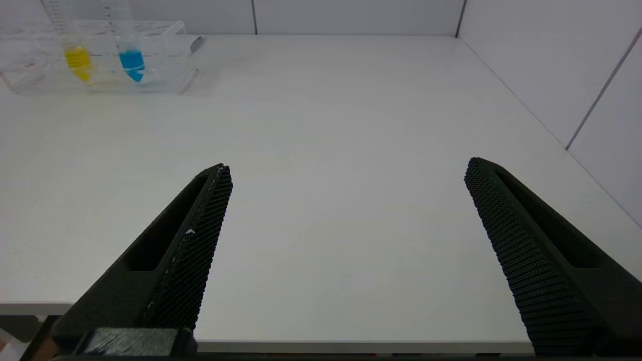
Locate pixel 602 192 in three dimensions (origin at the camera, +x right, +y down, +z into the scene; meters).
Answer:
(0.287, 0.008, 0.333)

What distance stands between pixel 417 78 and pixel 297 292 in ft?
1.412

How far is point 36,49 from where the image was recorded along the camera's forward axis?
0.489 meters

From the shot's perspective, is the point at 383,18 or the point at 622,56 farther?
the point at 383,18

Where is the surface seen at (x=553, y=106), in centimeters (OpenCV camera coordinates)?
(29.5, -10.1, 41.5)

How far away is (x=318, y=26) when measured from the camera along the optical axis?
2.307 feet

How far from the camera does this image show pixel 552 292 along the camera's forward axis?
2.89 inches

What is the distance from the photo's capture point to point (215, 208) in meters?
0.104

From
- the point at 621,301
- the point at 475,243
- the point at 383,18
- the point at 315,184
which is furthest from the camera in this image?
the point at 383,18

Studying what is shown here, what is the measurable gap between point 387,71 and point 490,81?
170 mm

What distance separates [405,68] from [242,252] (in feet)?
1.465

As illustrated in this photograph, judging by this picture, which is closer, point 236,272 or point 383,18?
point 236,272

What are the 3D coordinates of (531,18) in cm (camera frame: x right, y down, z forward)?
(29.3, -23.4, 45.5)

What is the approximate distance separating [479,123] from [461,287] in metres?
0.268

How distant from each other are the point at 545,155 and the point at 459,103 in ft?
0.479

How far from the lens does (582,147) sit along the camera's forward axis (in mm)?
368

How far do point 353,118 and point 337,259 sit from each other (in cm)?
23.5

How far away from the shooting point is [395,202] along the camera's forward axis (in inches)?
12.88

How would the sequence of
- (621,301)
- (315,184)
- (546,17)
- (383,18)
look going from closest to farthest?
(621,301)
(315,184)
(546,17)
(383,18)

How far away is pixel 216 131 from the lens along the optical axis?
42.7 cm

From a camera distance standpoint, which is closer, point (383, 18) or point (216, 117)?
point (216, 117)

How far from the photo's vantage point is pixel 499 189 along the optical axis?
0.323 feet

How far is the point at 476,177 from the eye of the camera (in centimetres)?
11.5
